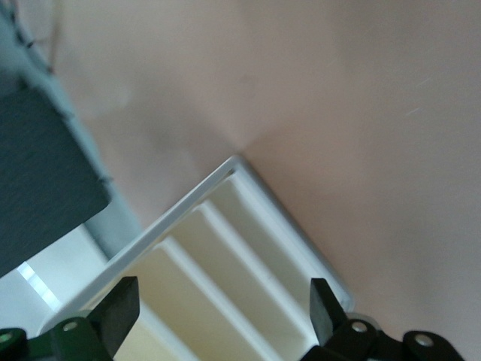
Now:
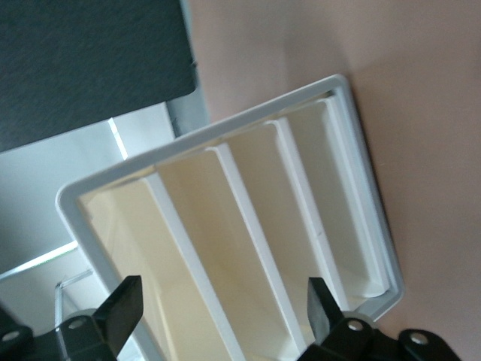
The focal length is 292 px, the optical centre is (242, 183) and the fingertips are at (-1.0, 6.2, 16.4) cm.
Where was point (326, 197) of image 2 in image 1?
[262, 246]
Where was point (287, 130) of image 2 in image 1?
[213, 207]
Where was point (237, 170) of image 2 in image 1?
[185, 253]
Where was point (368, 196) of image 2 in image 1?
[292, 231]
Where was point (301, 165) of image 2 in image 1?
[232, 230]
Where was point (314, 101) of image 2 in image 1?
[223, 181]
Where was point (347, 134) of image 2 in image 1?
[257, 194]
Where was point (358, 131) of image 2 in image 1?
[265, 189]
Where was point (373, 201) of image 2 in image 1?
[297, 233]
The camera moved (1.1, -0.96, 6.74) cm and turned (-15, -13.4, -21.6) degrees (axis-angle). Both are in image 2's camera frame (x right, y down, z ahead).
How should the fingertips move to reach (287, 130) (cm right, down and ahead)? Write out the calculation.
In image 1: (213, 207)
Lens distortion: small
Without the rotation = (213, 207) rotated by (15, 13.4, 21.6) degrees = (288, 132)
Shift in y = 132 - 130 = 2 px, too small to triangulate
Estimated depth ~ 29.0 cm
Right of the camera = (x - centre x) * depth / focal length = (287 - 242) * 29.0 / 292 = 4.5 cm
Down from the camera = (y - centre y) * depth / focal length = (130 - 183) * 29.0 / 292 = -5.3 cm
Offset = (right, down, depth) - fingertips = (4.5, -5.3, 29.0) - (-1.0, 6.2, 16.4) = (5.5, -11.5, 12.6) cm
Would the fingertips close on that exact spot? no
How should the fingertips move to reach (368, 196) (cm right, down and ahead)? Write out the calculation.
In image 1: (292, 231)
Lens distortion: small, but the shift is too small to rely on once the turn is undone
Estimated depth ~ 33.2 cm
Right of the camera = (x - centre x) * depth / focal length = (368 - 242) * 33.2 / 292 = 14.3 cm
Down from the camera = (y - centre y) * depth / focal length = (196 - 183) * 33.2 / 292 = 1.5 cm
Offset = (right, down, depth) - fingertips = (14.3, 1.5, 33.2) - (-1.0, 6.2, 16.4) = (15.3, -4.7, 16.8) cm
Would the fingertips close on that exact spot? no
